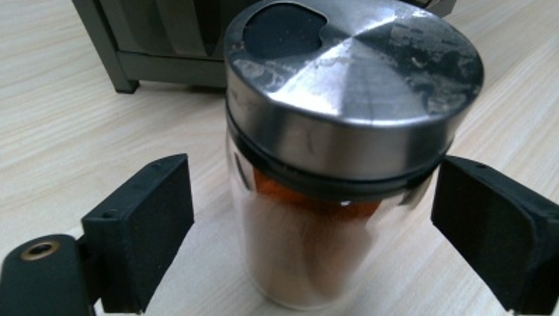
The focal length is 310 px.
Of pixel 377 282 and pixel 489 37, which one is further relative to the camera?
pixel 489 37

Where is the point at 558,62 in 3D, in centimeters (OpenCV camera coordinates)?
(27.8, -9.5, 29.4)

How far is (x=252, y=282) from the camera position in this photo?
14.5 centimetres

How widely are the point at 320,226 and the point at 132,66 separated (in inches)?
7.49

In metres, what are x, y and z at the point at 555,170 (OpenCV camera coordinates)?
(0.186, 0.009, 0.199)

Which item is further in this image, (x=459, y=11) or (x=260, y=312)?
(x=459, y=11)

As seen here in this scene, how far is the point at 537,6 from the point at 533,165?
12.63 inches

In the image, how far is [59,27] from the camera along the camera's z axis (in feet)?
0.946

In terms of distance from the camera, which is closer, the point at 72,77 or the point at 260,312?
the point at 260,312

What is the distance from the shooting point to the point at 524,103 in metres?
0.248

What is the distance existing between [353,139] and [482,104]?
24.8 cm

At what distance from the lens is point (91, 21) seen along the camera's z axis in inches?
7.34

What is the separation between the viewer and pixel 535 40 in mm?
324

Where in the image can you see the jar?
(319, 219)

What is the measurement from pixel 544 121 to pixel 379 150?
0.262 metres

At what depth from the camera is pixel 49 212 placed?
164 mm

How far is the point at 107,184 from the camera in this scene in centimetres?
17.7

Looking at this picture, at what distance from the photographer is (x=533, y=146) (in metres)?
0.213
